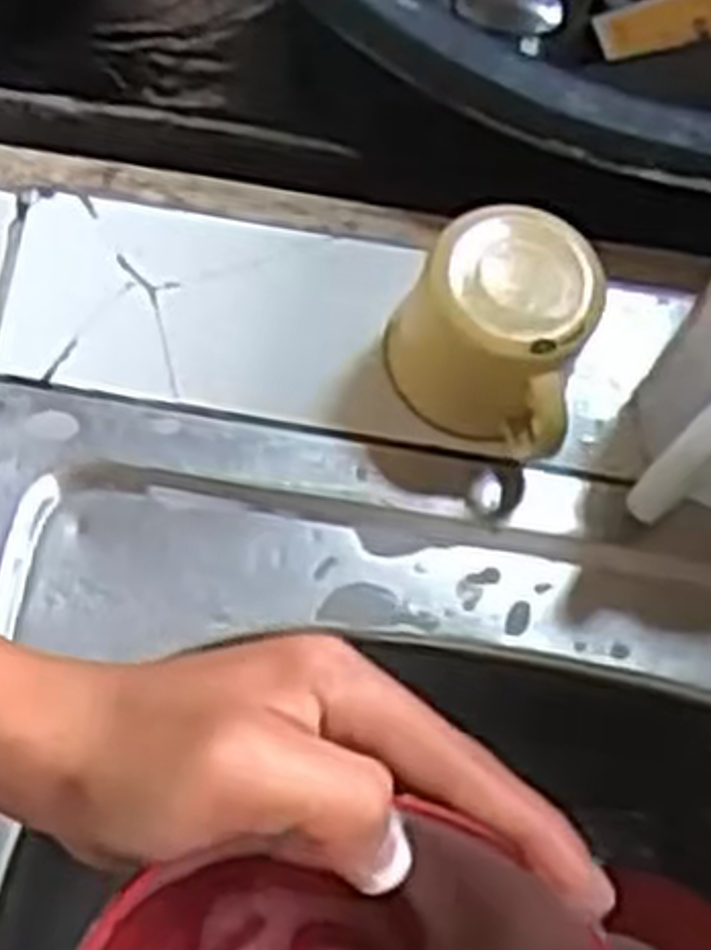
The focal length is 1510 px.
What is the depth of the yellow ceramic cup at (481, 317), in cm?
59.2
